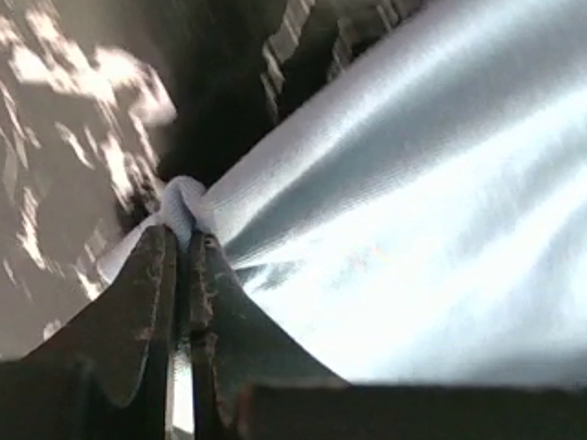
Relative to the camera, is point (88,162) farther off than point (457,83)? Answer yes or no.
Yes

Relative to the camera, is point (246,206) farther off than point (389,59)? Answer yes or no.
Yes

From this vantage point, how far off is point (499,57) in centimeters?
12.2 cm

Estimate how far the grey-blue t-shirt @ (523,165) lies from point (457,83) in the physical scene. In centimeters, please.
2.6 cm

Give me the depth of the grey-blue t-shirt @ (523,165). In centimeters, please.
14.1 cm

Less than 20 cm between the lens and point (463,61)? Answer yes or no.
Yes

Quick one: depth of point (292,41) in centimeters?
12.6 cm

